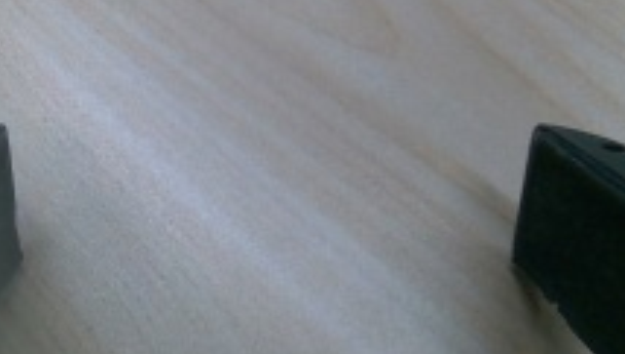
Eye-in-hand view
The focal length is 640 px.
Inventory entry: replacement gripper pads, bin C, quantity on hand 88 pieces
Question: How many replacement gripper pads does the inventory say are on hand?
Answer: The inventory lists 88 pieces on hand.

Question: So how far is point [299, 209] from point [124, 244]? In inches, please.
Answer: 1.2 inches

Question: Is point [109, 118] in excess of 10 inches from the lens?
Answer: nope

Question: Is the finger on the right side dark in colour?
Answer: Yes, it's nearly black.

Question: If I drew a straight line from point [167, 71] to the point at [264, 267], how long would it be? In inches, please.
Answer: 1.6 inches

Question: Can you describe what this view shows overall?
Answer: The view is mostly a pale surface with wood-like grain running diagonally across it. Dark gripper fingers poke in at the left and right edges, and there is nothing between them.

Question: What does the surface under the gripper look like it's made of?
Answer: Light wood, or a wood-look laminate

